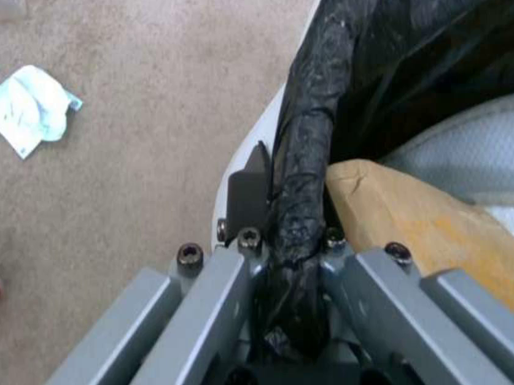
- Set the gripper width for the crumpled white tissue seen at <30, 108>: how wide is it?
[A] 11.0 cm
[B] 5.2 cm
- [A]
- How far away from the viewer does the crumpled white tissue seen at <30, 108> sit?
[A] 13.6 cm
[B] 24.1 cm
[C] 42.8 cm
- [C]
